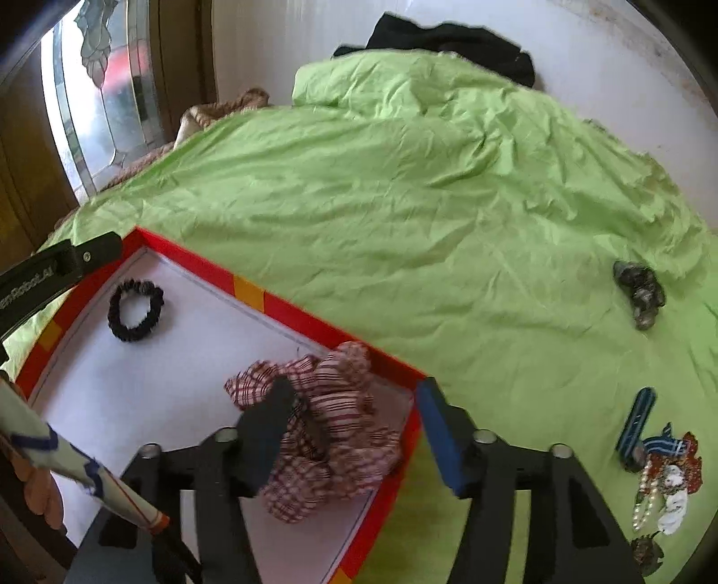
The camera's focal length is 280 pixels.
Input: How far is the surface at x=324, y=214 to the surface at x=437, y=239?
[A] 47 millimeters [B] 31 millimeters [C] 112 millimeters [D] 73 millimeters
Output: [C] 112 millimeters
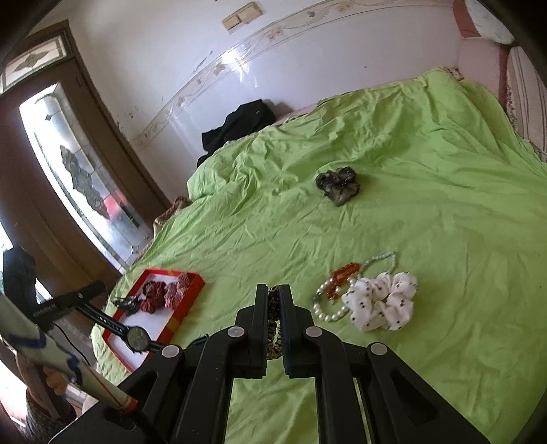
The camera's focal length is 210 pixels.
Input: How far is the surface at x=363, y=94 to the surface at x=205, y=229?
[A] 293 millimeters [B] 137 millimeters [C] 626 millimeters
Output: [C] 626 millimeters
